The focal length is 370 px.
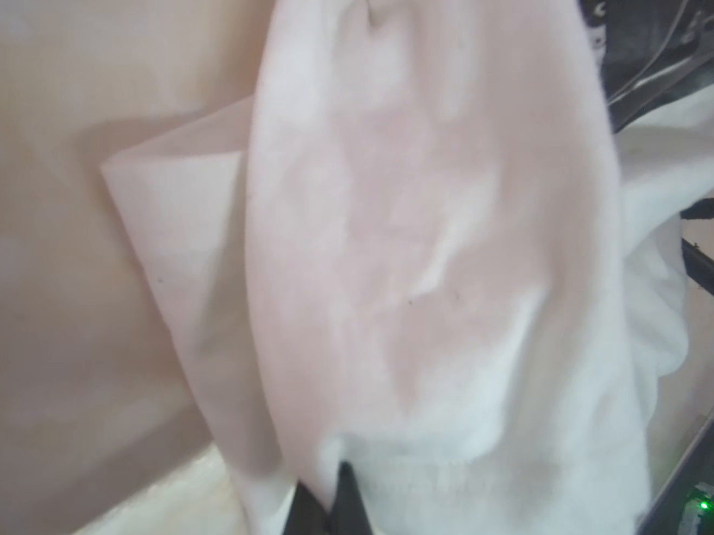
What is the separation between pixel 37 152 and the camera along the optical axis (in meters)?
0.077

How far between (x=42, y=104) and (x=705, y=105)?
0.197 metres

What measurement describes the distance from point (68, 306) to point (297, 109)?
0.071 m

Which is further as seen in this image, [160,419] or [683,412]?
[683,412]

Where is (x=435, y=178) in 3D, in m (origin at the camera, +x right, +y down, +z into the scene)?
(0.018, -0.019, 0.085)

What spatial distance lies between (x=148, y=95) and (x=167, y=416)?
0.079m

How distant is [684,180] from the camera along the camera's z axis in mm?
129

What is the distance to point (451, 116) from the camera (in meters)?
0.086

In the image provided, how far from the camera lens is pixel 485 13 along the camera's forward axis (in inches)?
3.33

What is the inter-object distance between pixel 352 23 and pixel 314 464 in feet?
0.330

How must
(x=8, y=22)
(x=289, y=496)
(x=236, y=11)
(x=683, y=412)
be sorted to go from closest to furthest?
(x=8, y=22) < (x=236, y=11) < (x=289, y=496) < (x=683, y=412)

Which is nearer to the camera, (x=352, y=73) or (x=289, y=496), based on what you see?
(x=352, y=73)

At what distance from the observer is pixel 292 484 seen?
0.114 meters

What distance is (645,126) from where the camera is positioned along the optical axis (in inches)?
5.35

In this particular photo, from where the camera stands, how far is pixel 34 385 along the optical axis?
3.17 inches

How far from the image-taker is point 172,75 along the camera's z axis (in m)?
0.088

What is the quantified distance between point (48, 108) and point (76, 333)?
4.9cm

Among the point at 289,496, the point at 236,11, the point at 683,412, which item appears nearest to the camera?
the point at 236,11

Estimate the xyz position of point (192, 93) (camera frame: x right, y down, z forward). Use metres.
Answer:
(-0.042, -0.041, 0.090)

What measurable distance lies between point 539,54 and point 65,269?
0.387ft

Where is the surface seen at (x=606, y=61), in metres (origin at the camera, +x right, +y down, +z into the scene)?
(0.067, -0.053, 0.106)

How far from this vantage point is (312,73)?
0.087 meters
